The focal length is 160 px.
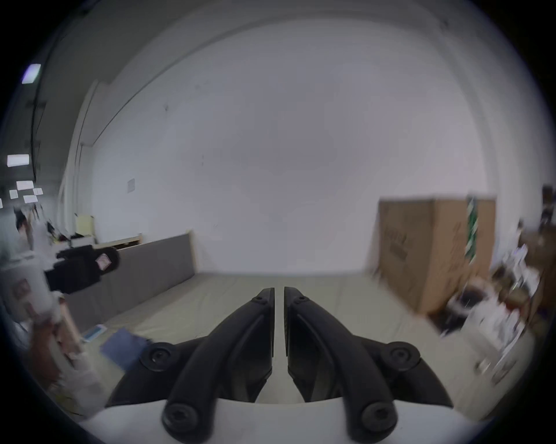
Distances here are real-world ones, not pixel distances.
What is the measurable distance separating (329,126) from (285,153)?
386mm

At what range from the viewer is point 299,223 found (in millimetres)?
1155

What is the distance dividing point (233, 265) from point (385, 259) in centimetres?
114.7

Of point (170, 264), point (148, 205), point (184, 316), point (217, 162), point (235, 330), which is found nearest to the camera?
point (235, 330)

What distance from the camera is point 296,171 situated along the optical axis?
1.123 metres

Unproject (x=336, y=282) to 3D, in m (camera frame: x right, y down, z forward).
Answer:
(0.380, 0.389, 0.976)

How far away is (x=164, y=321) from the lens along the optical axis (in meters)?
0.600

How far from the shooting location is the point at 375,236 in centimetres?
104.6

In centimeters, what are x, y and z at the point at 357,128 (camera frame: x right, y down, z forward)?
(57.9, -68.8, 98.4)

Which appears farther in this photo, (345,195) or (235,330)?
(345,195)

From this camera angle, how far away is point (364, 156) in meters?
1.002

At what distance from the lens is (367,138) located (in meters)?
0.978

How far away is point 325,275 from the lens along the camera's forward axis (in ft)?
3.651

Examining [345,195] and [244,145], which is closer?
[345,195]

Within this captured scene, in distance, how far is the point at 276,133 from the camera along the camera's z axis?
1.123 meters

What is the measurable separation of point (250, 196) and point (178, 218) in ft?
2.581

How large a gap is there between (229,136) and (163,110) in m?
1.168

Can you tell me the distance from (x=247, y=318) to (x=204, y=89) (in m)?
1.963

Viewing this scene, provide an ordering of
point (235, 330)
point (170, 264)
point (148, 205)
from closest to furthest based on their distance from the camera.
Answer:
point (235, 330), point (170, 264), point (148, 205)

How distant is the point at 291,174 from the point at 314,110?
54.2cm

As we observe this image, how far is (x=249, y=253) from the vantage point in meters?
1.257

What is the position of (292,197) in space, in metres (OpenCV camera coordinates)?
(0.106, -0.175, 1.149)
